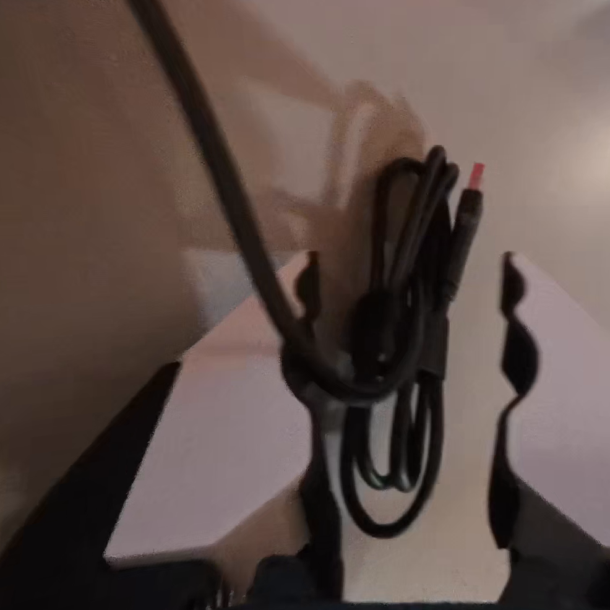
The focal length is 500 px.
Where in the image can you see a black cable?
[178,65]

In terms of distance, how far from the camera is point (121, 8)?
0.14m

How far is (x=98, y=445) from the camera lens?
0.09 meters

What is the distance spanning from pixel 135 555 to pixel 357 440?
0.324ft

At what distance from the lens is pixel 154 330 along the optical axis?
0.460 feet

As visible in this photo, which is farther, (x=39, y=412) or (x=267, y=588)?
(x=39, y=412)

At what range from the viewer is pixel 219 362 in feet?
0.33

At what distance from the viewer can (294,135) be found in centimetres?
16.3

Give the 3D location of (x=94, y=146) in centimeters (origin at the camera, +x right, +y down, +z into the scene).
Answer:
(-4.9, -3.9, 13.6)

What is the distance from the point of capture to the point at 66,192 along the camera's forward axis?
0.13 metres

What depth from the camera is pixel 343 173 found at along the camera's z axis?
6.73 inches

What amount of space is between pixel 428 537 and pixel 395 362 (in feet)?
0.26

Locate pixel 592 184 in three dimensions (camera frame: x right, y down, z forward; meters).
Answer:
(0.163, -0.068, 0.252)

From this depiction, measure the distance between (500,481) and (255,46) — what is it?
0.473 ft

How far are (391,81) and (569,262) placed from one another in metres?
0.13

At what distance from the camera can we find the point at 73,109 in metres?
0.14
